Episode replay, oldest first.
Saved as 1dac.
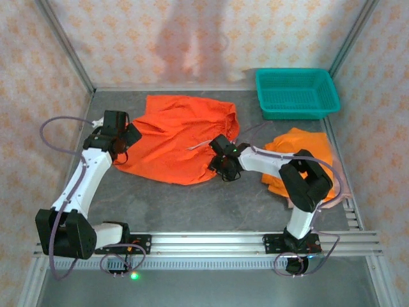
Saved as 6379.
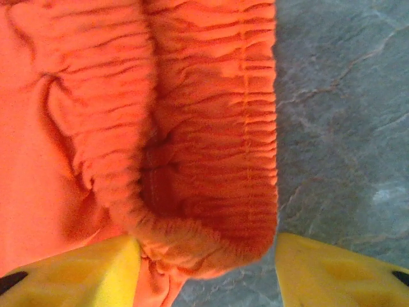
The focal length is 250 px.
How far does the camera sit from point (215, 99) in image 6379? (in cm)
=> 7.8 centimetres
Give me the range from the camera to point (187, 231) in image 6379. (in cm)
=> 7.9 centimetres
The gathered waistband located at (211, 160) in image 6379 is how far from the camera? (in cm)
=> 8.2 centimetres
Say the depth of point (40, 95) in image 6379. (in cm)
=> 7.8 centimetres
